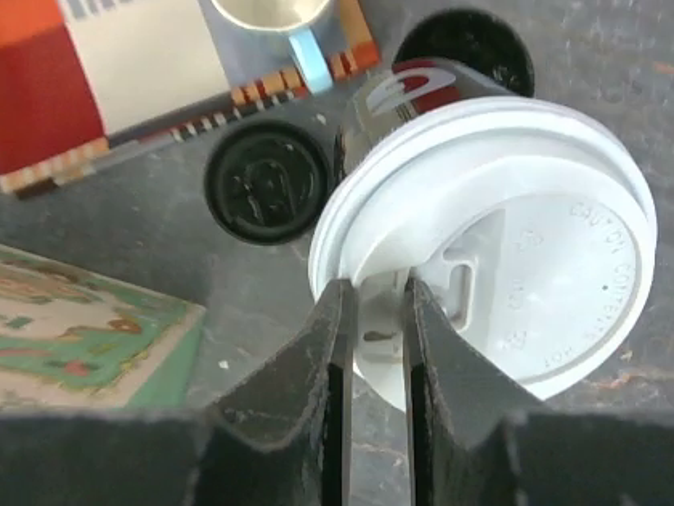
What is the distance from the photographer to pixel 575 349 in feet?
0.545

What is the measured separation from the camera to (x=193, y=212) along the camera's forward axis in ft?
1.610

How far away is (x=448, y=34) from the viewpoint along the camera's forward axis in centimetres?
39.5

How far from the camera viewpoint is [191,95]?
476 millimetres

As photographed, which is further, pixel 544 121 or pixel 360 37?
pixel 360 37

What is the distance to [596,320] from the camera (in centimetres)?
16.2

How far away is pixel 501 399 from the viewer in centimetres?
8.0

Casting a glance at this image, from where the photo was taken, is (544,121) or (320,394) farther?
(544,121)

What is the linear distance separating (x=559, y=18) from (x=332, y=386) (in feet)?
1.566

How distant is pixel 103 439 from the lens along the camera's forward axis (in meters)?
0.035

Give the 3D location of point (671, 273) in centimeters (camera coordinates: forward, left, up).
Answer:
(50.2, -27.9, -1.8)

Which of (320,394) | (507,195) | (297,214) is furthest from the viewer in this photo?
(297,214)

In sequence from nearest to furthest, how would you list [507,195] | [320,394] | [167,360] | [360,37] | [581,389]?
[320,394]
[507,195]
[167,360]
[360,37]
[581,389]

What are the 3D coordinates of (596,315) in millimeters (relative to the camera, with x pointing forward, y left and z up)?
(162, -68, -17)

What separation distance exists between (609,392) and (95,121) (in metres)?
0.459

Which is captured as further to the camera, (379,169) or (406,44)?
(406,44)

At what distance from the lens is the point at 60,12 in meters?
0.472

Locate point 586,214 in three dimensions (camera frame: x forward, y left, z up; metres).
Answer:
(0.147, -0.060, 0.009)

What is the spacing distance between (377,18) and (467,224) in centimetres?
38.1

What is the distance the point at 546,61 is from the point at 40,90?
390mm

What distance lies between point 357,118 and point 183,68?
299 millimetres

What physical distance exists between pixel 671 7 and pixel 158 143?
16.84 inches

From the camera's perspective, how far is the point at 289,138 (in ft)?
1.427
